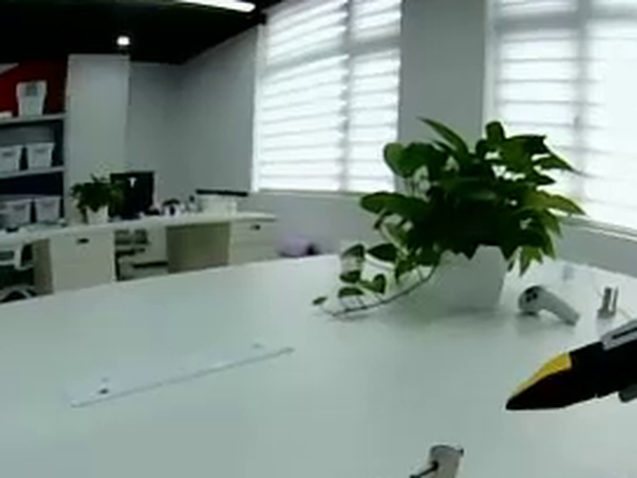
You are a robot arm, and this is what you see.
Depth-wise, point (488, 420) or point (228, 172): which comes first?
point (488, 420)
Estimate the camera's range to point (115, 64). Report lengths in cm. Round it.
515 cm
What's the as-the-crow-flies distance from point (228, 172) to point (237, 101), in cm? Round it.
72 cm
Could you figure out which of point (169, 235) and point (415, 78) is farther away?
point (169, 235)
How far away from the viewer does point (312, 425) sit, in cm? Round it.
42 cm
depth of point (237, 101)
Report lengths in cm. Round it.
481 cm
Work out how far point (115, 64) is from point (488, 420). Report lengths in cm. Round it.
578 cm
Distance from point (169, 235) to point (415, 78), in cm? Round it.
240 cm
